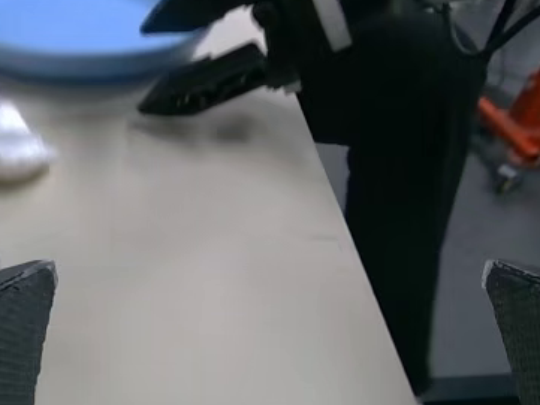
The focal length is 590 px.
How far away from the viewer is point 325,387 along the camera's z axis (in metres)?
0.210

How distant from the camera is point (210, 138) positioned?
1.068 feet

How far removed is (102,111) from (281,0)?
114 mm

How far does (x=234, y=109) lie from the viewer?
0.355m

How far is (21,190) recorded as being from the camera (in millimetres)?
264

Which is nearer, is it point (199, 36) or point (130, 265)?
point (130, 265)

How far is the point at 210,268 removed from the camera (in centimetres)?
24.7

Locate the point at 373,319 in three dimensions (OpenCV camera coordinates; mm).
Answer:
(42, 47, 242)

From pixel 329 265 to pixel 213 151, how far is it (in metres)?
0.094

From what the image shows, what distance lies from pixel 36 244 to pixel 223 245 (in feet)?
0.260

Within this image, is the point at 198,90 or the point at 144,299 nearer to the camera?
the point at 144,299

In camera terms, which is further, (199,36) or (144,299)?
(199,36)

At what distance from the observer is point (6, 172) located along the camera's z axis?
266mm

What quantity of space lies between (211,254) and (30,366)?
0.167 m

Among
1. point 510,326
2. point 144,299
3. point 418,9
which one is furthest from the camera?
point 418,9

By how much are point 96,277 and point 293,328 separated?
80 millimetres

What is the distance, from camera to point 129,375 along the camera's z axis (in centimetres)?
19.7

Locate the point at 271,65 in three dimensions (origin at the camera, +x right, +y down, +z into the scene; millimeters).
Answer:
(1, -73, 320)

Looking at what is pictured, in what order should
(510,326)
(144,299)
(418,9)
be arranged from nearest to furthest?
1. (510,326)
2. (144,299)
3. (418,9)

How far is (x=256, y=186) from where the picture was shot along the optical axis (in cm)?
29.8

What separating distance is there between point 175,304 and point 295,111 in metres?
0.174

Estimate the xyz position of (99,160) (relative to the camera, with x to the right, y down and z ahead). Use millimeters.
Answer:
(-85, -21, 292)

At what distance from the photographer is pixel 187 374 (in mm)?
202
